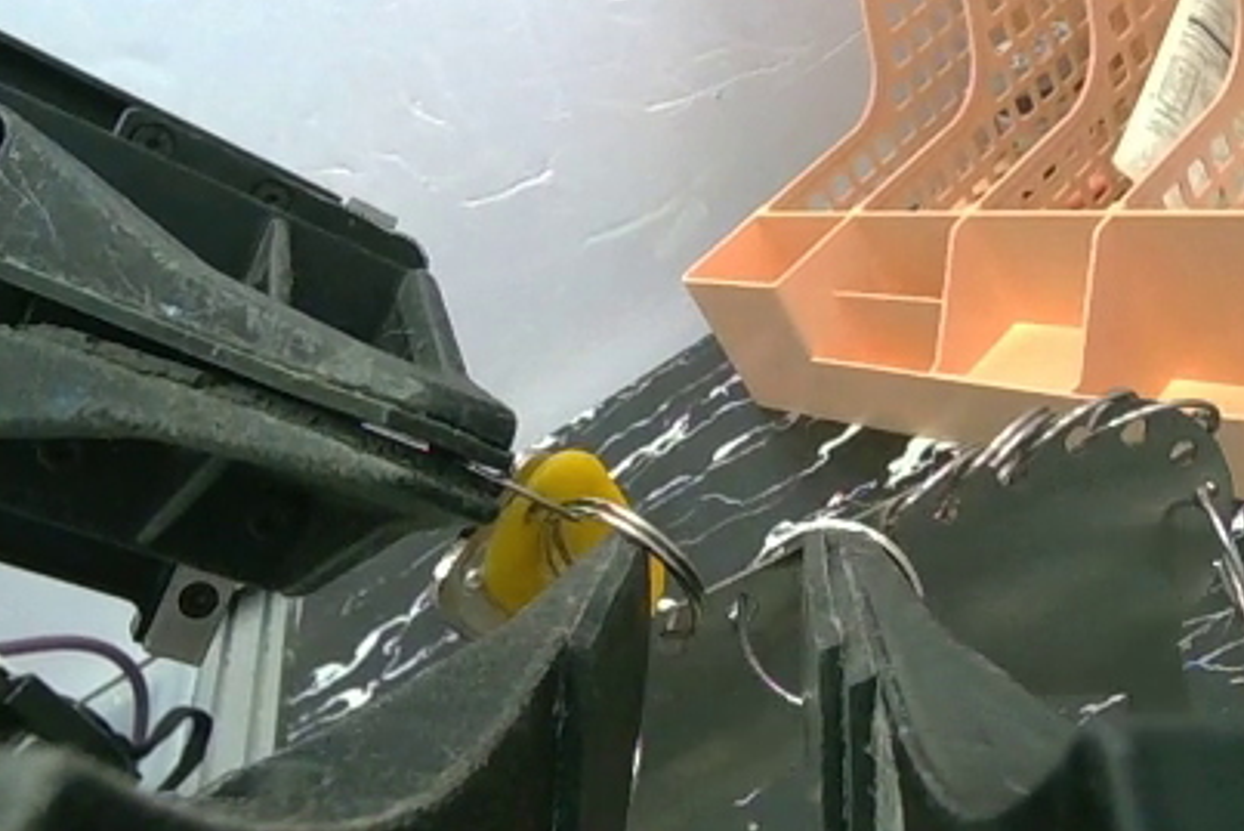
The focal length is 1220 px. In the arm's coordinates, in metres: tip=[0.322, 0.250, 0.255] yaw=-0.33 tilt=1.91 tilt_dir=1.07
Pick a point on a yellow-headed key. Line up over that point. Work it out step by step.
Yellow-headed key: pixel (541, 523)
Where the gripper would land: below the picture
Gap right in the picture ≈ -0.014 m
Gap up in the picture ≈ -0.009 m, after correcting for the viewing angle (in raw pixels, the point is above the landing spot)
Picture right, in the arm's axes = (cos(yaw), sin(yaw)) = (cos(-0.33), sin(-0.33)) = (0.946, -0.324)
Picture up, in the arm's axes = (-sin(yaw), cos(yaw)) = (0.324, 0.946)
Move = gap right × picture right + gap up × picture up = -0.014 × (0.946, -0.324) + (-0.009) × (0.324, 0.946) = (-0.016, -0.004) m
Target = tip + move = (0.322, 0.250) + (-0.016, -0.004) = (0.306, 0.246) m
Distance to move = √((-0.016)² + (-0.004)²) = 0.016 m
Already lined up (within 0.02 m)? 0.016 < 0.02, so yes
